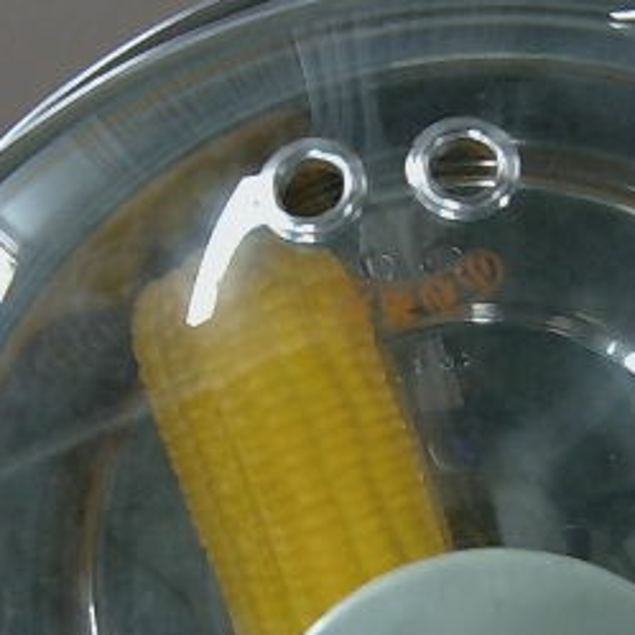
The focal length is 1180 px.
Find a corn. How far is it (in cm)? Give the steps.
Position in the image: (286, 452)
Opposite edges: (182, 490), (401, 406)
Size in the image = sqrt((401 - 182)^2 + (490 - 406)^2) = 235 px
Physical size: about 4.5 cm
Distance from the camera = focal length * physical size / size in the image = 1180 * 4.5 / 235 = 22.6 cm
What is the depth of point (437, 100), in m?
0.195
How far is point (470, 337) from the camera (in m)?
0.236
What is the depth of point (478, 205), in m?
0.213
